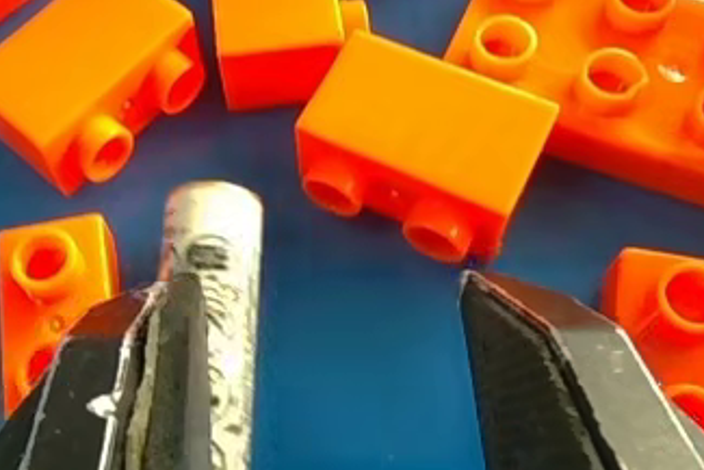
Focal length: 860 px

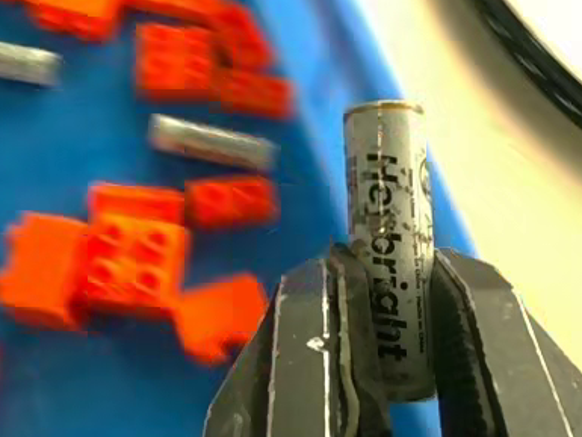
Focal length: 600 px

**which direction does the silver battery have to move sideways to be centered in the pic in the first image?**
right

